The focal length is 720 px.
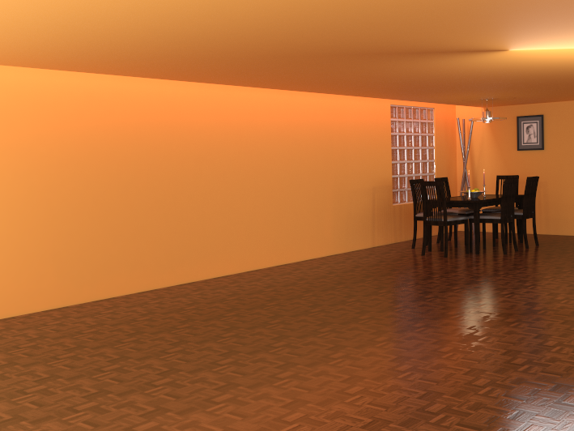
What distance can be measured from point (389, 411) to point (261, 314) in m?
2.09

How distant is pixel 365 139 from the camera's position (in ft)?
27.5

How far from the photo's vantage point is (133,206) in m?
5.95

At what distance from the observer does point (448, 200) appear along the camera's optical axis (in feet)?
25.4

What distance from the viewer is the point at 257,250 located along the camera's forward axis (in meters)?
7.06

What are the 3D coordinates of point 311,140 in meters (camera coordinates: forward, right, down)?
(7.64, 0.26, -0.80)

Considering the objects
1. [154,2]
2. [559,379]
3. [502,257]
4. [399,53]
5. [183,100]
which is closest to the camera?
[154,2]

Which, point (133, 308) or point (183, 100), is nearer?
point (133, 308)

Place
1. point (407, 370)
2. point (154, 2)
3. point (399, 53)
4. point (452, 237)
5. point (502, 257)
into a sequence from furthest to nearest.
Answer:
1. point (452, 237)
2. point (502, 257)
3. point (399, 53)
4. point (407, 370)
5. point (154, 2)

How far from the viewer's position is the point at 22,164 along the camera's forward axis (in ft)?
17.1

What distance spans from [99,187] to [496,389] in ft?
11.9

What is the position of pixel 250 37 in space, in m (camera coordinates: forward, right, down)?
(3.84, -0.20, -0.96)

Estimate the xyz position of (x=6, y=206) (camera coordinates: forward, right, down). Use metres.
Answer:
(5.14, -1.98, -0.07)

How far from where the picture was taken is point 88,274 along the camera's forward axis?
223 inches

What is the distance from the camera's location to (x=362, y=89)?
681cm

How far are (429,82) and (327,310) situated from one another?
8.06 ft

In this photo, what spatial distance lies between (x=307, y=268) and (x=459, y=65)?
267 cm

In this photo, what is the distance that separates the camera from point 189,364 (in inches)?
150

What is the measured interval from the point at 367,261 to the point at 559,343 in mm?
3529

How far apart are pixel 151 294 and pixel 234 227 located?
1.22 metres

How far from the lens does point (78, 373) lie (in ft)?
12.2

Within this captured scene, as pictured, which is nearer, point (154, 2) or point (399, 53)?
point (154, 2)
